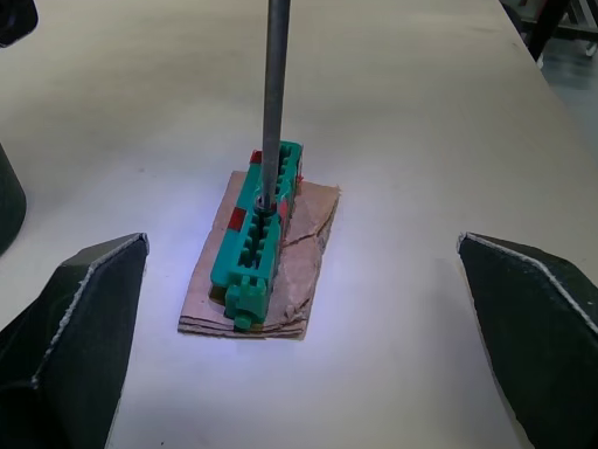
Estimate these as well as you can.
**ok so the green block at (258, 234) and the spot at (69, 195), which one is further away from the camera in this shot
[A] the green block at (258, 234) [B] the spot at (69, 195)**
B

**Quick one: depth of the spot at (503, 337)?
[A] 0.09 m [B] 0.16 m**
A

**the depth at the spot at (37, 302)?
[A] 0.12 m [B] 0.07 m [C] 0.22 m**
B

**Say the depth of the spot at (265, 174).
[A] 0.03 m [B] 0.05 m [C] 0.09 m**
C

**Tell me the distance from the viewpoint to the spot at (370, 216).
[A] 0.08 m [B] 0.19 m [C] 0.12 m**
C

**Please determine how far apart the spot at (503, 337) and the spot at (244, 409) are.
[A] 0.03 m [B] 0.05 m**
B

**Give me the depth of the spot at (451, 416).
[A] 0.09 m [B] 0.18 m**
A

